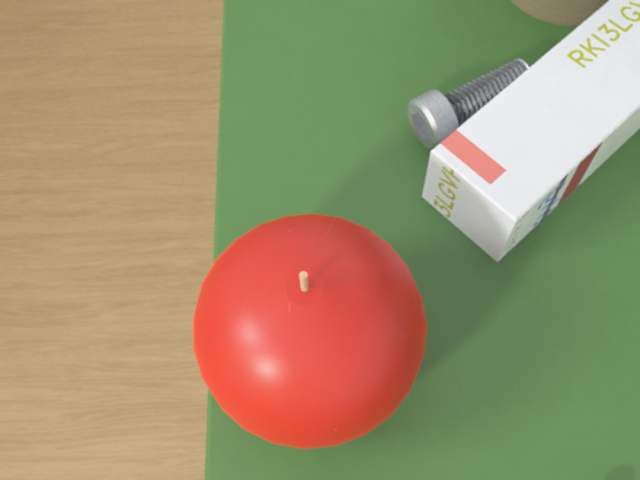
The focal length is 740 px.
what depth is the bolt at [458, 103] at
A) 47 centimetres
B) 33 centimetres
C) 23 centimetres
B
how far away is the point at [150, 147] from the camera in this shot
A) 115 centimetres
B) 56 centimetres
A
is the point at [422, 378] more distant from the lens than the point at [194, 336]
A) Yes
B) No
A
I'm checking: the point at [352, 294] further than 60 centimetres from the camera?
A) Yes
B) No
B
